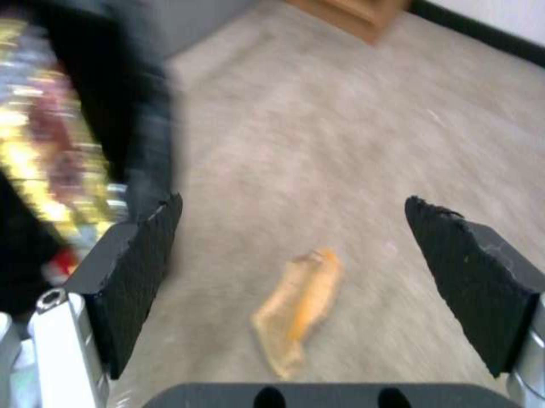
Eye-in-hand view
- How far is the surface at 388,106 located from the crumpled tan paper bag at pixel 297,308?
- 21.6 inches
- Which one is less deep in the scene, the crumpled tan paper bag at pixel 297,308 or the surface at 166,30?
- The crumpled tan paper bag at pixel 297,308
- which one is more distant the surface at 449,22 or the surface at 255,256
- The surface at 449,22
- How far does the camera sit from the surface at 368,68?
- 34.5 inches
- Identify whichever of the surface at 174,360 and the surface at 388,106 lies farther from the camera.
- The surface at 388,106
